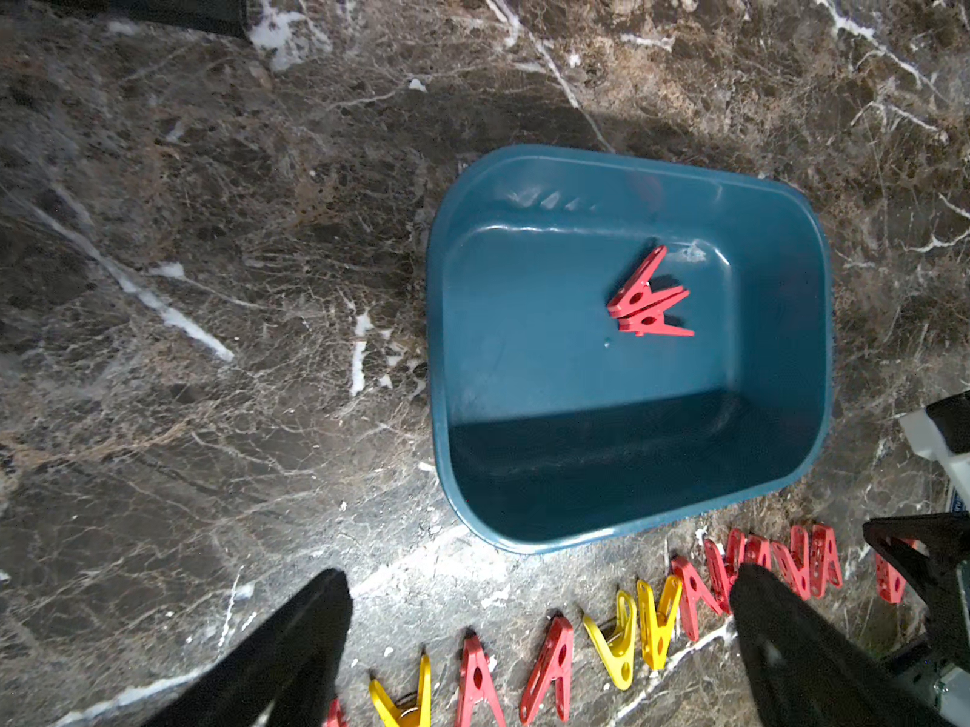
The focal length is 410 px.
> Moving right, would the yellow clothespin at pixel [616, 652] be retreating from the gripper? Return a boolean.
True
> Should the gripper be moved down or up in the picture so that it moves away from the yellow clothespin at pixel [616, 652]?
up
